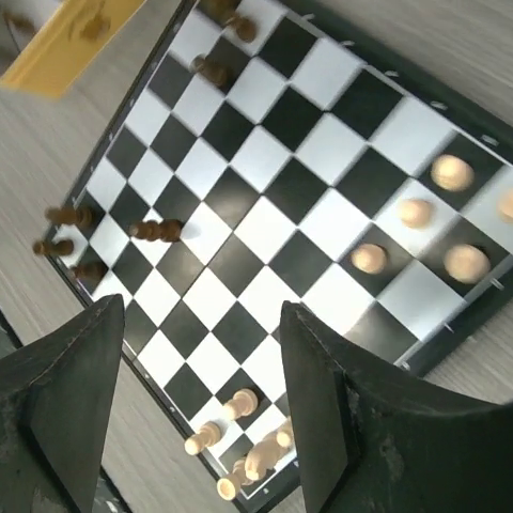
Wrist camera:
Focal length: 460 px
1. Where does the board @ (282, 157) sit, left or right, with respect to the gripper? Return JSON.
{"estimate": "right"}
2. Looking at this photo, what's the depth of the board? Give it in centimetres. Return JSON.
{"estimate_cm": 29.1}
